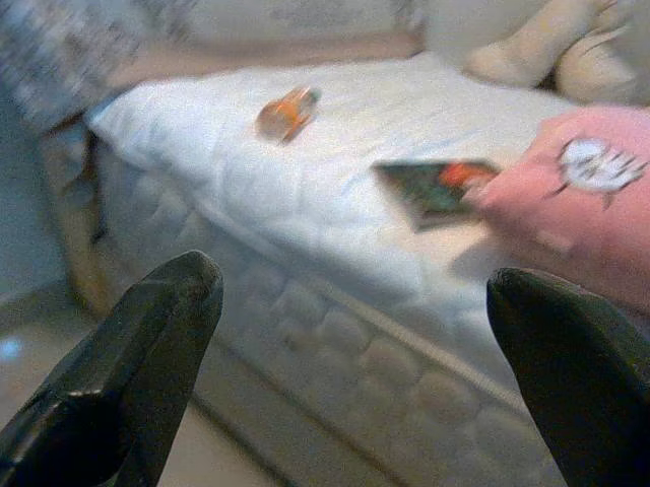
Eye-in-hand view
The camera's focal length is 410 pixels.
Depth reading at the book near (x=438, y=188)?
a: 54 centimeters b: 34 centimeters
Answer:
a: 54 centimeters
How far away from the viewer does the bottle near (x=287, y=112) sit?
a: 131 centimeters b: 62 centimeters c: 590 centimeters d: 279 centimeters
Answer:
b: 62 centimeters
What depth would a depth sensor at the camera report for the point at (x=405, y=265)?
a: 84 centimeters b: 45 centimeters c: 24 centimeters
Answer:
b: 45 centimeters
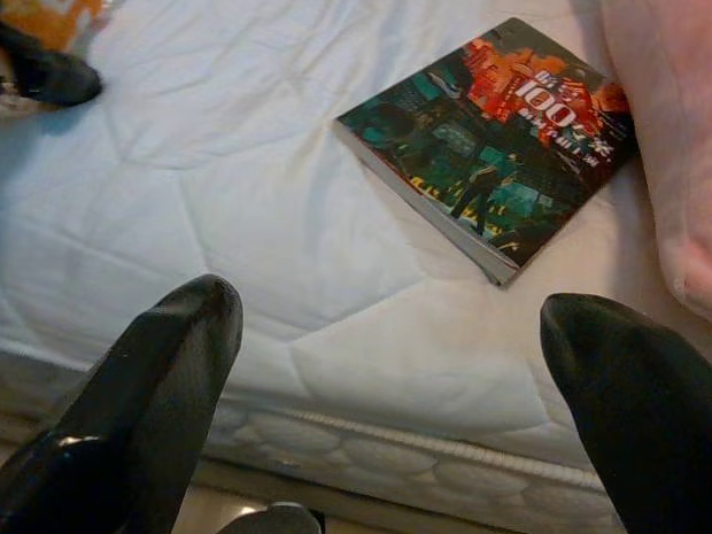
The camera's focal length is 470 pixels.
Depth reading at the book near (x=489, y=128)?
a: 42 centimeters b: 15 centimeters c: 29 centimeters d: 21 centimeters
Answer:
c: 29 centimeters
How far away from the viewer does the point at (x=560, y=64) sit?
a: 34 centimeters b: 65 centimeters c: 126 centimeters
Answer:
a: 34 centimeters
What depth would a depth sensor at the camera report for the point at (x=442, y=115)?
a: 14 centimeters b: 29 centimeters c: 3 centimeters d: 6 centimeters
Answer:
b: 29 centimeters
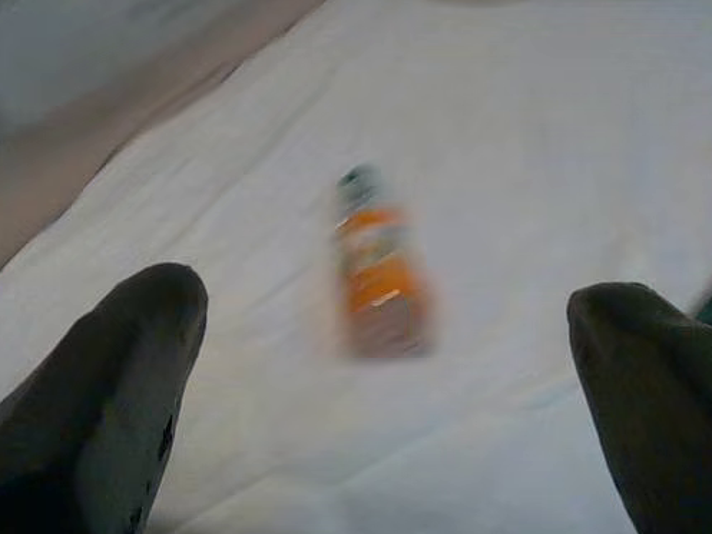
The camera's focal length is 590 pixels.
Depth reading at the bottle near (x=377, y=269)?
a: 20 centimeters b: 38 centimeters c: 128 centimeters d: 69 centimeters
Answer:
b: 38 centimeters
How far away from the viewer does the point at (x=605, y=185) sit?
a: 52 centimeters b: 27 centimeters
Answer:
a: 52 centimeters
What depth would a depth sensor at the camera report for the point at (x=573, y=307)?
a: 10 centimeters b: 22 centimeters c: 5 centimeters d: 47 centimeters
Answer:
a: 10 centimeters
